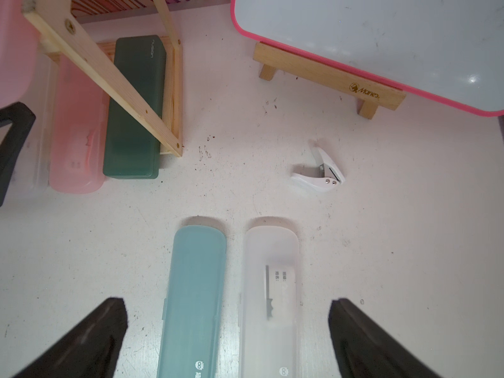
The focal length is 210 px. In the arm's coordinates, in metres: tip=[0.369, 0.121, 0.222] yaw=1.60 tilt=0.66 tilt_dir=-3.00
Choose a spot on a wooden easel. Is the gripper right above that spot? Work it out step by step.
Wooden easel: at (377, 94)
Spot straight below the gripper: (245, 258)
Gap right in the image ~ 0.167 m
Gap up in the image ~ 0.189 m
Image right, in the arm's axes = (cos(yaw), sin(yaw)) = (cos(1.60), sin(1.60)) = (-0.029, 1.000)
Image up, in the arm's axes = (-sin(yaw), cos(yaw)) = (-1.000, -0.029)
Move = gap right * image right + gap up * image up = 0.167 * (-0.029, 1.000) + 0.189 * (-1.000, -0.029) = (-0.194, 0.162) m
Goal = tip + move = (0.369, 0.121) + (-0.194, 0.162) = (0.175, 0.283) m
Distance to move = sqrt((-0.194)**2 + 0.162**2) = 0.253 m
Lined up (within 0.02 m)? 0.253 >= 0.02, so no
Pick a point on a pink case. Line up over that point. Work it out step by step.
Pink case: at (77, 176)
Spot straight below the gripper: (245, 258)
Gap right in the image ~ -0.237 m
Gap up in the image ~ 0.106 m
Image right, in the arm's axes = (cos(yaw), sin(yaw)) = (cos(1.60), sin(1.60)) = (-0.029, 1.000)
Image up, in the arm's axes = (-sin(yaw), cos(yaw)) = (-1.000, -0.029)
Move = gap right * image right + gap up * image up = -0.237 * (-0.029, 1.000) + 0.106 * (-1.000, -0.029) = (-0.099, -0.240) m
Goal = tip + move = (0.369, 0.121) + (-0.099, -0.240) = (0.270, -0.119) m
Distance to move = sqrt((-0.099)**2 + (-0.240)**2) = 0.260 m
Lined up already (within 0.02 m)? 0.260 >= 0.02, so no
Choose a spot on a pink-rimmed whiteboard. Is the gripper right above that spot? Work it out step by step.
Pink-rimmed whiteboard: at (460, 52)
Spot straight below the gripper: (245, 258)
Gap right in the image ~ 0.231 m
Gap up in the image ~ 0.207 m
Image right, in the arm's axes = (cos(yaw), sin(yaw)) = (cos(1.60), sin(1.60)) = (-0.029, 1.000)
Image up, in the arm's axes = (-sin(yaw), cos(yaw)) = (-1.000, -0.029)
Move = gap right * image right + gap up * image up = 0.231 * (-0.029, 1.000) + 0.207 * (-1.000, -0.029) = (-0.214, 0.225) m
Goal = tip + move = (0.369, 0.121) + (-0.214, 0.225) = (0.155, 0.346) m
Distance to move = sqrt((-0.214)**2 + 0.225**2) = 0.311 m
Lined up (within 0.02 m)? 0.311 >= 0.02, so no
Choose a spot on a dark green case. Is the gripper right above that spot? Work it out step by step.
Dark green case: at (132, 147)
Spot straight below the gripper: (245, 258)
Gap right in the image ~ -0.152 m
Gap up in the image ~ 0.139 m
Image right, in the arm's axes = (cos(yaw), sin(yaw)) = (cos(1.60), sin(1.60)) = (-0.029, 1.000)
Image up, in the arm's axes = (-sin(yaw), cos(yaw)) = (-1.000, -0.029)
Move = gap right * image right + gap up * image up = -0.152 * (-0.029, 1.000) + 0.139 * (-1.000, -0.029) = (-0.135, -0.156) m
Goal = tip + move = (0.369, 0.121) + (-0.135, -0.156) = (0.234, -0.035) m
Distance to move = sqrt((-0.135)**2 + (-0.156)**2) = 0.206 m
Lined up (within 0.02 m)? 0.206 >= 0.02, so no
